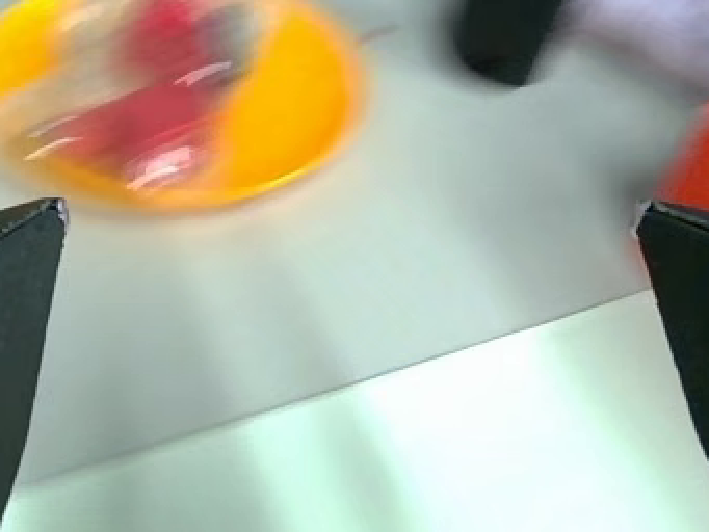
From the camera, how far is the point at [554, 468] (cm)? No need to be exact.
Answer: Roughly 29cm from the viewpoint.
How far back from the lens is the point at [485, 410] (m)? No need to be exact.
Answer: Estimated at 0.30m.
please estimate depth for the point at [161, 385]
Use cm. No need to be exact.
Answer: 29cm from the camera.
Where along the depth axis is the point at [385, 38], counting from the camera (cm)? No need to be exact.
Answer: 45cm from the camera.
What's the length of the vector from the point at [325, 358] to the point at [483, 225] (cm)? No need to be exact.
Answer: About 10cm.
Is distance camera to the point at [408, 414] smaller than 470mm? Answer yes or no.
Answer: Yes.
